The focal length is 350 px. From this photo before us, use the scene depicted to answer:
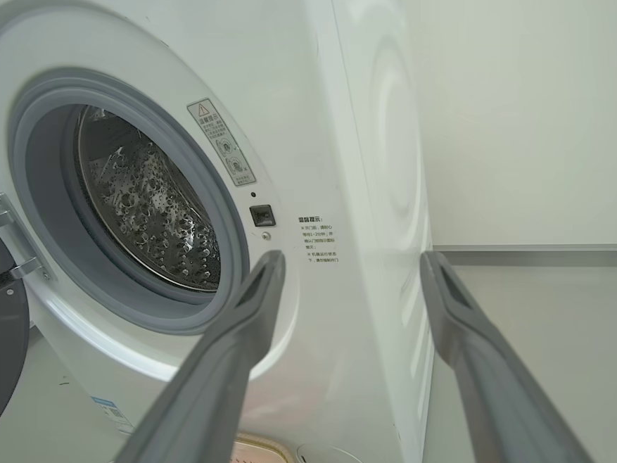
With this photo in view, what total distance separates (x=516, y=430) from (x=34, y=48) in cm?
45.0

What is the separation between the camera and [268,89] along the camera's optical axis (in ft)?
0.84

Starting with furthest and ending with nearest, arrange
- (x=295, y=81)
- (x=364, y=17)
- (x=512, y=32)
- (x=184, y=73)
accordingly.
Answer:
(x=512, y=32) > (x=364, y=17) > (x=184, y=73) > (x=295, y=81)

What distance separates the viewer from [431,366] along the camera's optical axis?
2.052ft

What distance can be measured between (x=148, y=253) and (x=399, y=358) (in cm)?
39.9

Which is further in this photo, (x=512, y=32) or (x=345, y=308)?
(x=512, y=32)

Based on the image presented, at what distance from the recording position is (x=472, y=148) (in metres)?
0.79

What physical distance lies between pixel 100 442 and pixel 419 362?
66.0 cm

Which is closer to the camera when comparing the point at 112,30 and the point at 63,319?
the point at 112,30

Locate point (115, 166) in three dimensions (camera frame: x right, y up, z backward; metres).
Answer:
(-0.268, 0.089, -0.505)

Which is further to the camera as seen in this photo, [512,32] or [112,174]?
[512,32]

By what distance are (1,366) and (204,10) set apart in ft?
1.68

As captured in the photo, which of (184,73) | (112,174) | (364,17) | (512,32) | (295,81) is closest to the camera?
(295,81)

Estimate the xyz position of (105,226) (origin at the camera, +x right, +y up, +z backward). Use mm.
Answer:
(-306, 7, -543)

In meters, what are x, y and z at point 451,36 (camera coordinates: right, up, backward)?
(0.293, 0.401, -0.711)

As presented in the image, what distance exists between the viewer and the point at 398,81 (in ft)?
1.58

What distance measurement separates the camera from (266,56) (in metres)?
0.25

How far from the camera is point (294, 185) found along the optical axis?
279 millimetres

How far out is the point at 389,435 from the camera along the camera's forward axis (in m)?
0.38

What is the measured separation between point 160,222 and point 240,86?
30.5 centimetres

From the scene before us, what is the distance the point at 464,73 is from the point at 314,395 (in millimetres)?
708

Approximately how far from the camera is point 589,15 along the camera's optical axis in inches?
23.90

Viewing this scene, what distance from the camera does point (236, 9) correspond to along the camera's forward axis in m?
0.24
